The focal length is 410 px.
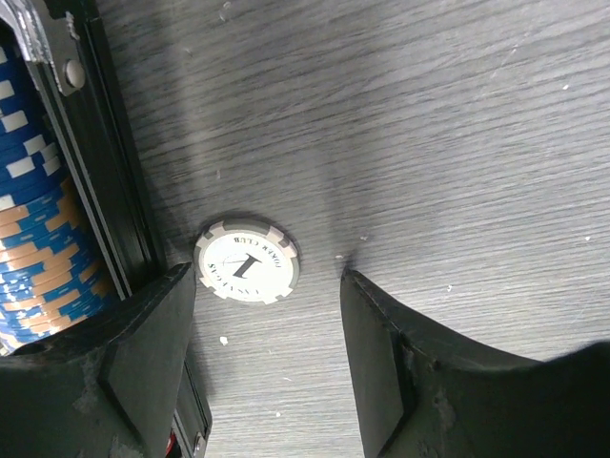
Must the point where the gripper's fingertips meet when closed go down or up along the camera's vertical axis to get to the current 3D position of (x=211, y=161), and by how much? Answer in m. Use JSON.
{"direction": "up", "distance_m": 0.039}

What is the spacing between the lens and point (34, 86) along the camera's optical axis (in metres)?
0.089

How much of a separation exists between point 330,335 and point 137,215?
0.095 m

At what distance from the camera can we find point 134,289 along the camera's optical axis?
118 millimetres

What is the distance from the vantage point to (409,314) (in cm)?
10.1

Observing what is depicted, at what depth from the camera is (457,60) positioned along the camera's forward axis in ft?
0.354

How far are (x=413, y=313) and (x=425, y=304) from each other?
0.061m

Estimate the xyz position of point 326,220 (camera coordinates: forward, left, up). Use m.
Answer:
(0.140, -0.007, 0.003)

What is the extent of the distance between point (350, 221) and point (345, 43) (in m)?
0.056

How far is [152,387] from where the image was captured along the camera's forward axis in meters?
0.095

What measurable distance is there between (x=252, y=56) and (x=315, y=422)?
0.601 feet

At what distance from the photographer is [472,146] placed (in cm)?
12.1

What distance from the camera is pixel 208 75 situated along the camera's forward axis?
0.113 meters

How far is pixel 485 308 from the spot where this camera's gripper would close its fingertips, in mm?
84

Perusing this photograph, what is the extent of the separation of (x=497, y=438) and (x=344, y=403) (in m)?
0.163

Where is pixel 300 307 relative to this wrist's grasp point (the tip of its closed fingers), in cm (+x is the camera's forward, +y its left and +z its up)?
(1.6, -1.3, -1.4)

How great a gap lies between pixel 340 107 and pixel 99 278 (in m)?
0.086

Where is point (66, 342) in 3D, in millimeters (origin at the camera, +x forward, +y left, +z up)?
(76, 46, -22)

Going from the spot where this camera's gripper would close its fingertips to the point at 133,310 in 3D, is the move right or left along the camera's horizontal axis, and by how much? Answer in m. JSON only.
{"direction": "left", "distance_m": 0.027}

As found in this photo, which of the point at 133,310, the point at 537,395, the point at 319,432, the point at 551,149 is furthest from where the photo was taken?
the point at 319,432

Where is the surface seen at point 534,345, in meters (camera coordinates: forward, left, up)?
(0.170, -0.091, -0.046)

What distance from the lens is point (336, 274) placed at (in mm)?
153

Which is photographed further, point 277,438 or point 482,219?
point 277,438

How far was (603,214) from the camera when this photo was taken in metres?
0.132

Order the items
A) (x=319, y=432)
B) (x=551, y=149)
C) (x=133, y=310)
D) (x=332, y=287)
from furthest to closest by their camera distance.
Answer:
(x=319, y=432)
(x=332, y=287)
(x=551, y=149)
(x=133, y=310)

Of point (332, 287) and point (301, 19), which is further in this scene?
point (332, 287)

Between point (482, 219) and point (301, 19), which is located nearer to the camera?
point (301, 19)
